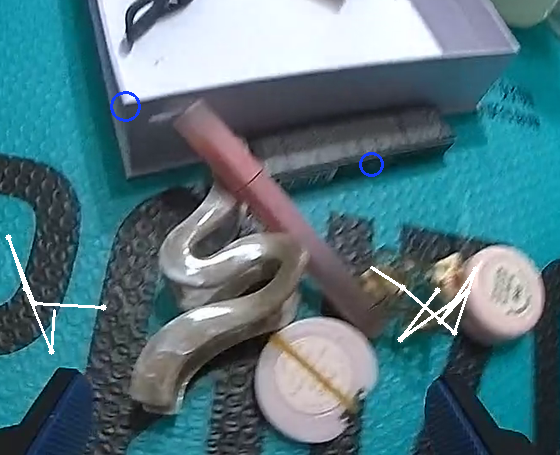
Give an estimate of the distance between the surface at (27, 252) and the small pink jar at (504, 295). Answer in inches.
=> 9.2 inches
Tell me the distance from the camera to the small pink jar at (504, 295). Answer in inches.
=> 9.5 inches
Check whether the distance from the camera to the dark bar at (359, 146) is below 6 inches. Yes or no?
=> no
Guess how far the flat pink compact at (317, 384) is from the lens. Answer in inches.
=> 8.5 inches
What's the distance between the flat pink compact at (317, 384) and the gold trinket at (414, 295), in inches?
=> 2.4 inches
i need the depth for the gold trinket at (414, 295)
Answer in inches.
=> 9.1 inches
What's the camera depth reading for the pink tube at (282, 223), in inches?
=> 8.6 inches
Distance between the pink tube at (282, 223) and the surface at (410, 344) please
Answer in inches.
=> 3.5 inches
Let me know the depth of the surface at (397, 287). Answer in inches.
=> 9.2 inches
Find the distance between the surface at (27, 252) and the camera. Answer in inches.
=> 8.9 inches
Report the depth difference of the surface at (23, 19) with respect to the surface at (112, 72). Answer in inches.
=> 2.5 inches
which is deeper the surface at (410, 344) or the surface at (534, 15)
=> the surface at (534, 15)
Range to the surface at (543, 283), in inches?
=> 10.8 inches
